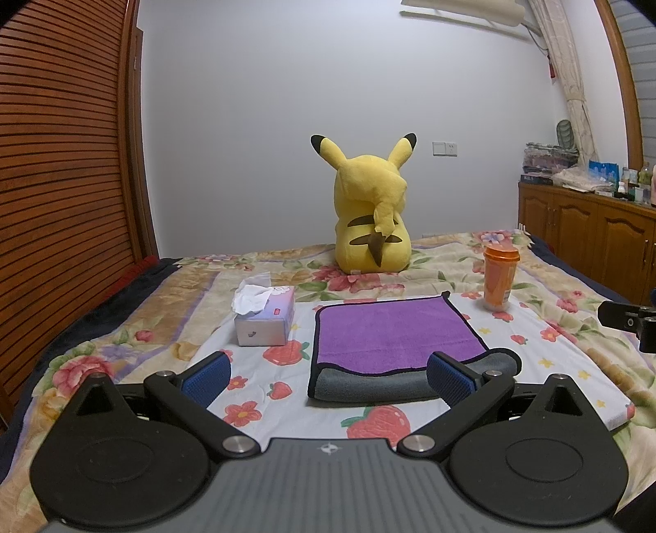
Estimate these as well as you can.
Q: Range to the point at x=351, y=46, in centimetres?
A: In camera coordinates, the point at x=351, y=46 has a depth of 148.4 cm.
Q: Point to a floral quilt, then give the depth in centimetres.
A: x=451, y=262, 96.1 cm
